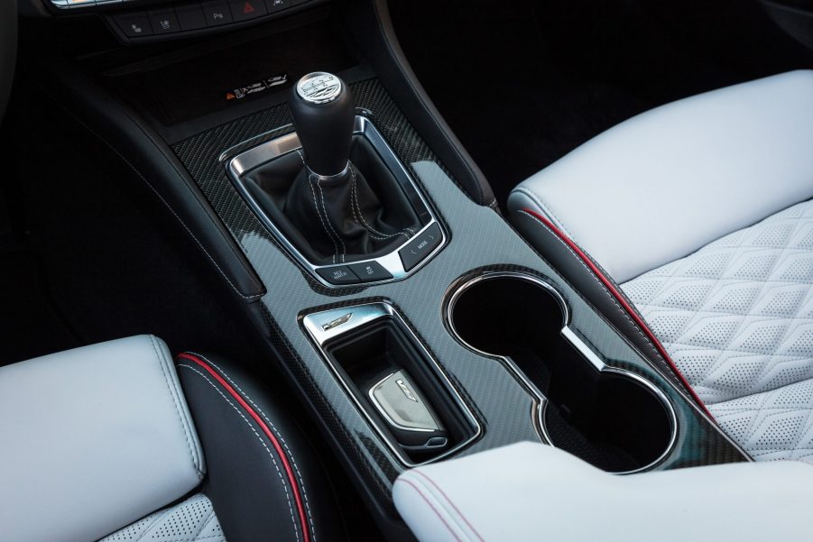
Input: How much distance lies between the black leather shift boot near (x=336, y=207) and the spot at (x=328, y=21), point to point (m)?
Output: Estimated: 0.203 m.
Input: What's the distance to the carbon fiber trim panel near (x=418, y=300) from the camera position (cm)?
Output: It's roughly 71.5 cm from the lens.
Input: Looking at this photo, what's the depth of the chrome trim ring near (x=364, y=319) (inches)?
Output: 27.9 in from the camera.
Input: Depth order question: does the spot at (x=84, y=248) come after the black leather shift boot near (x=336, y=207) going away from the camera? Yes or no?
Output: yes
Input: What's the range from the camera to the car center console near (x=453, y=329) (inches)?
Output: The camera is 27.7 in from the car center console near (x=453, y=329).
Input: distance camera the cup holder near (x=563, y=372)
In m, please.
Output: Maybe 0.727 m.
